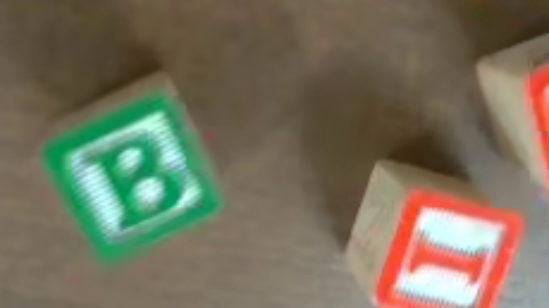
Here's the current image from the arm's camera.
What does the green-edged cube at (127, 165) measure across in millimeters?
Answer:
31
Estimate the camera's range to the green-edged cube at (127, 165). Report lengths in millimeters.
Answer:
166
